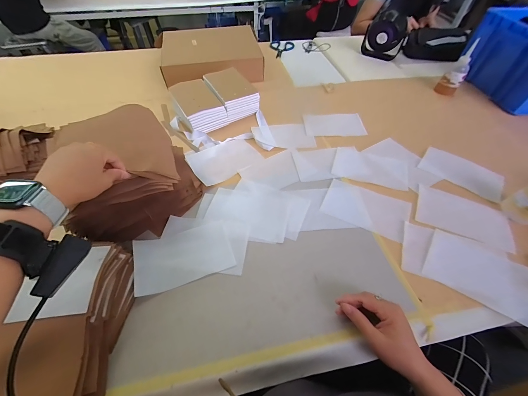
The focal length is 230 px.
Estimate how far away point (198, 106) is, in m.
0.667
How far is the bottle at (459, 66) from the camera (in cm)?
77.6
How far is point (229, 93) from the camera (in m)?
0.698
